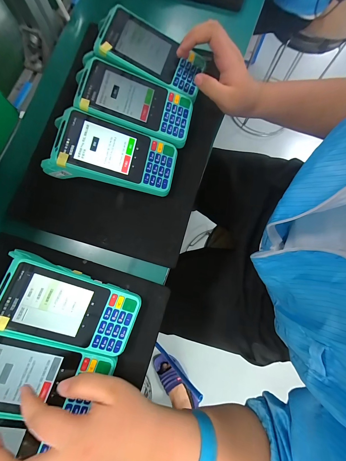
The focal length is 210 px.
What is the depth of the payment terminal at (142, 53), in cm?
30.0
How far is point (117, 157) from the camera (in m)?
0.250
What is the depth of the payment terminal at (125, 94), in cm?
29.3
